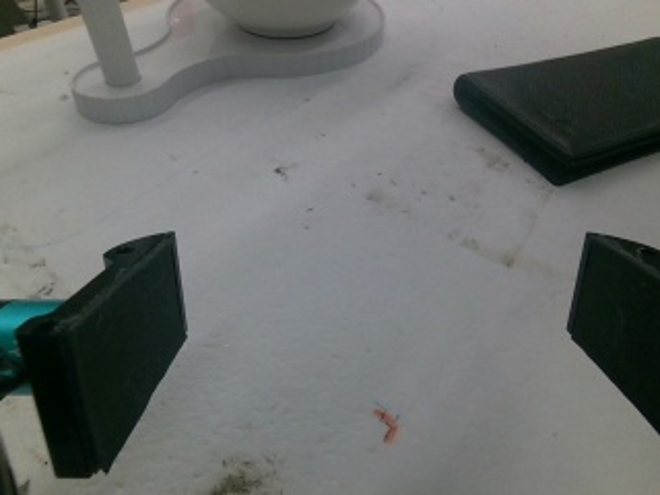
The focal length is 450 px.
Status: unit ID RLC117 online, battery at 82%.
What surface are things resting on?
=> A white, stained surface.
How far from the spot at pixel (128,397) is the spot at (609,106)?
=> 28.4cm.
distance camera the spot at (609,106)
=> 25.3cm.
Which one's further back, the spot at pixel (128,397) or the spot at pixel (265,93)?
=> The spot at pixel (265,93).
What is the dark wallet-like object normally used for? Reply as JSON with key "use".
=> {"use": "holding cards and cash"}
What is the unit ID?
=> RLC117
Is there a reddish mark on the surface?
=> Yes, there is a small reddish mark on it.
